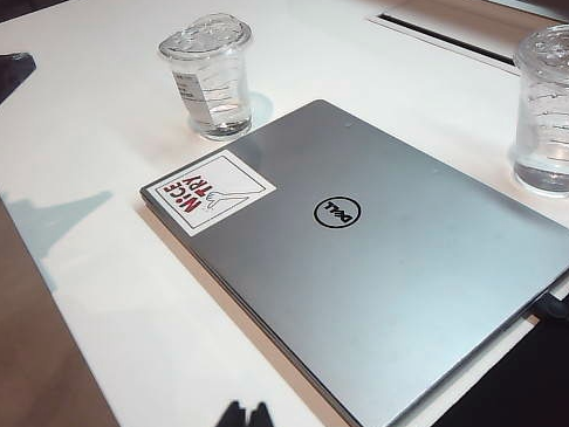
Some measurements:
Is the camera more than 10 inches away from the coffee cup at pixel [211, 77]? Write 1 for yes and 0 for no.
1
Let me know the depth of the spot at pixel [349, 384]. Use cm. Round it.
I'd say 34 centimeters.
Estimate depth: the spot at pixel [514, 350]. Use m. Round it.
I'd say 0.35 meters.
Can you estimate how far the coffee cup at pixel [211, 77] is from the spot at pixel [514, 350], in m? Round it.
Roughly 0.38 meters in a straight line.
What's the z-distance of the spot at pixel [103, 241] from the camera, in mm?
It's about 494 millimeters away.
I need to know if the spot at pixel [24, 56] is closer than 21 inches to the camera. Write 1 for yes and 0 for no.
1
